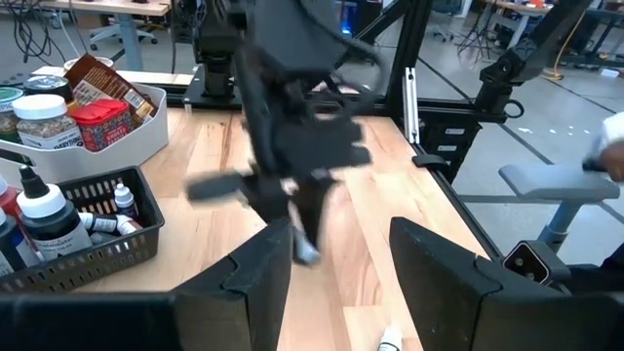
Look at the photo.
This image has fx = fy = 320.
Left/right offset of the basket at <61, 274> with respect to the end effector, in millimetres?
left 226 millimetres

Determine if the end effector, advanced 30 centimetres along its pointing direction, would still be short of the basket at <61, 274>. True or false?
false

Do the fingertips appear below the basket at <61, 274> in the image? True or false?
false

